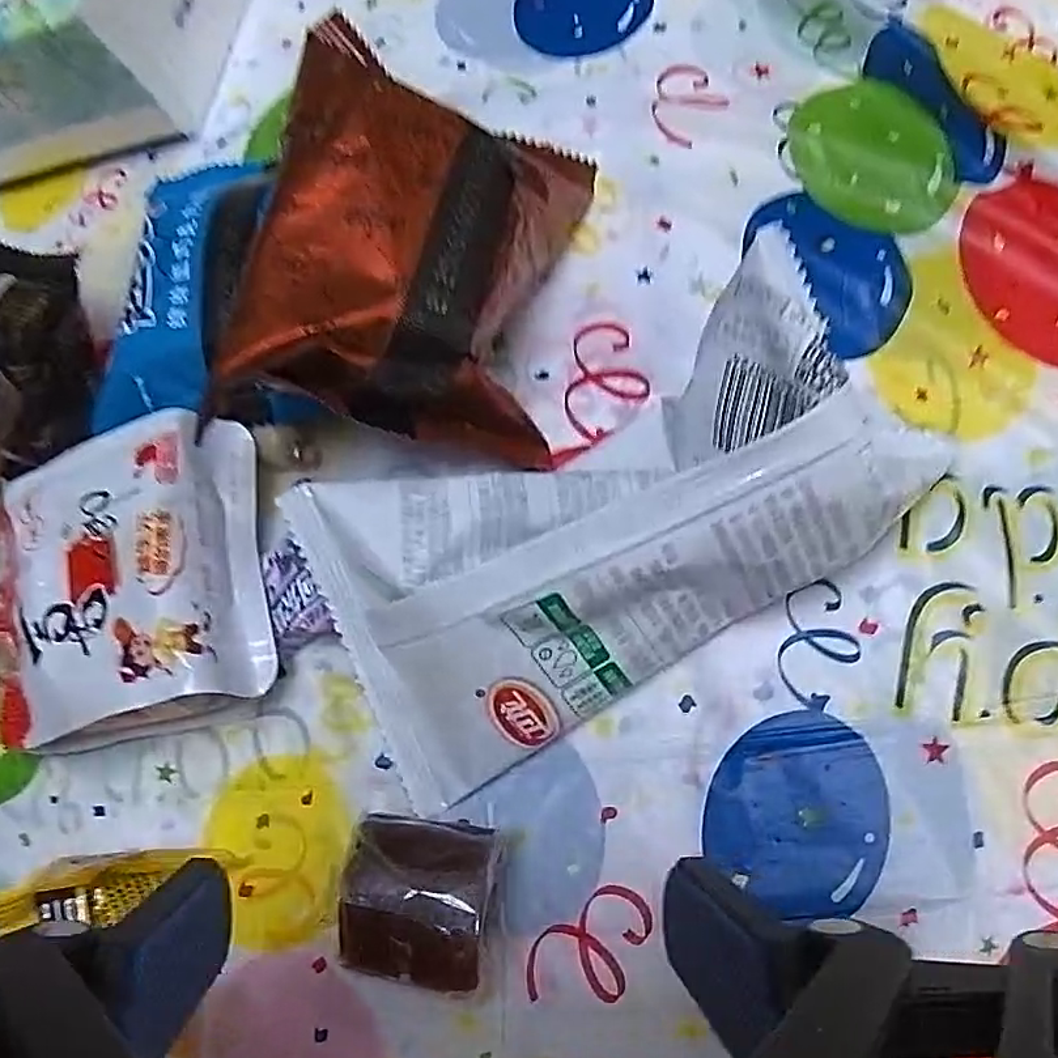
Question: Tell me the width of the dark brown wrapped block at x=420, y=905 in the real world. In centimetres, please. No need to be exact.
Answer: 3cm

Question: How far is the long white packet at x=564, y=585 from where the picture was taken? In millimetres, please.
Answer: 178mm

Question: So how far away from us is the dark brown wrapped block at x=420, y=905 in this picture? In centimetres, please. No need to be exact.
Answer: 18cm

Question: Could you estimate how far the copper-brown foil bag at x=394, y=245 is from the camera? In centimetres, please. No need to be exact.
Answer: 18cm

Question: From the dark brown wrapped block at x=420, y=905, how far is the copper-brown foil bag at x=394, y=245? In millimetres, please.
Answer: 129mm

